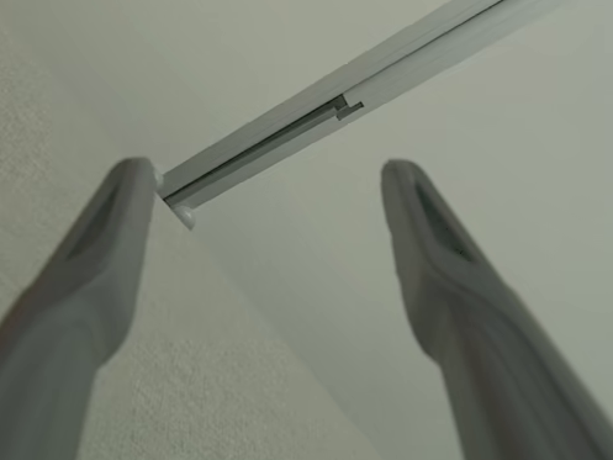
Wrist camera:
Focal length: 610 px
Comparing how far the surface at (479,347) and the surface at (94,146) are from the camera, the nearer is the surface at (479,347).
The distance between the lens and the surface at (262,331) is 0.517 meters.
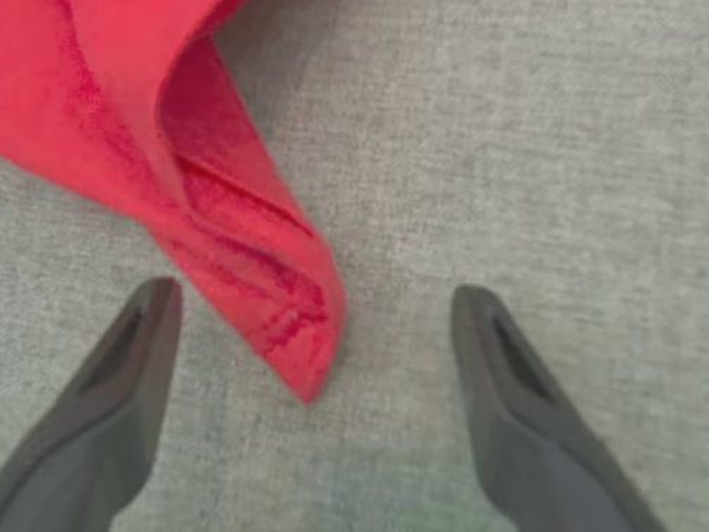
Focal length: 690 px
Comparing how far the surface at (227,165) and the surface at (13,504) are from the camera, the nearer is the surface at (13,504).
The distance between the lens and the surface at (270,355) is 0.115 meters.
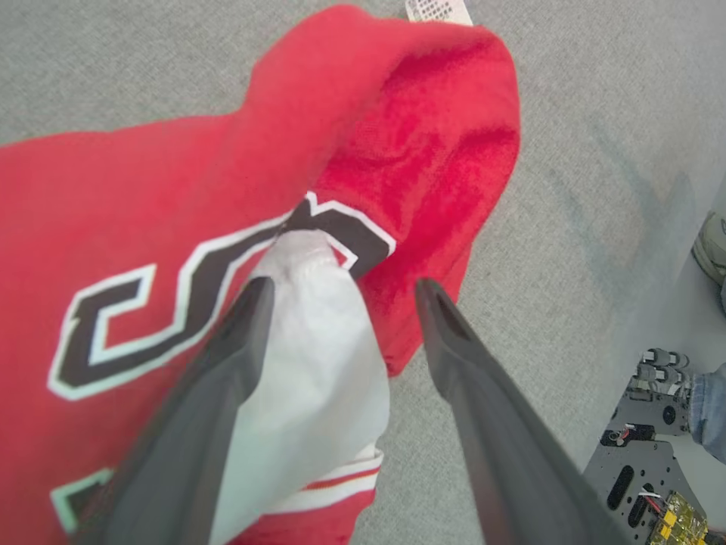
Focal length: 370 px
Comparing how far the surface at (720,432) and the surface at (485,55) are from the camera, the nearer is the surface at (485,55).
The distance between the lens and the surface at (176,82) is 0.150 meters.
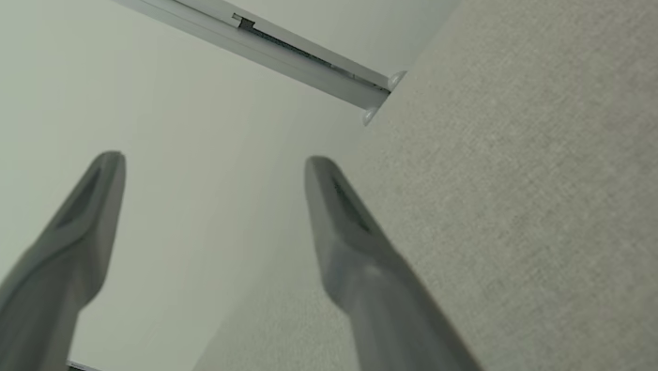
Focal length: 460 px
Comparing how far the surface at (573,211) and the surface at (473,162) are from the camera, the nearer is the surface at (573,211).
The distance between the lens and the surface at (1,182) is 0.788 meters.
